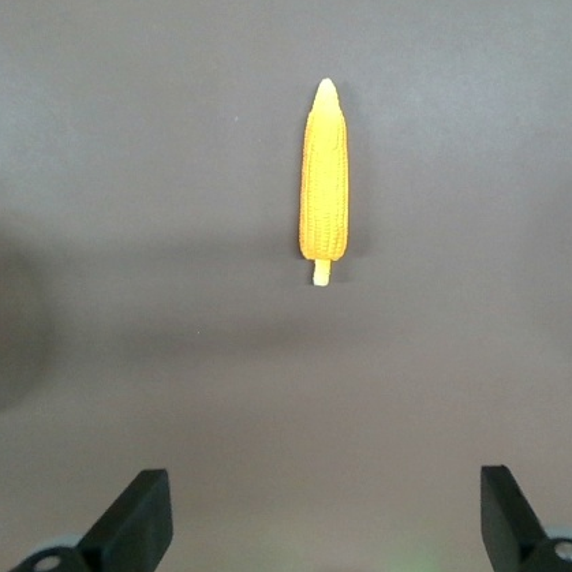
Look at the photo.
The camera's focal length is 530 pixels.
1. what's the forward distance to the corn cob near (x=324, y=182) from the fingertips along the tool axis
(in centimeters)
37.3 centimeters
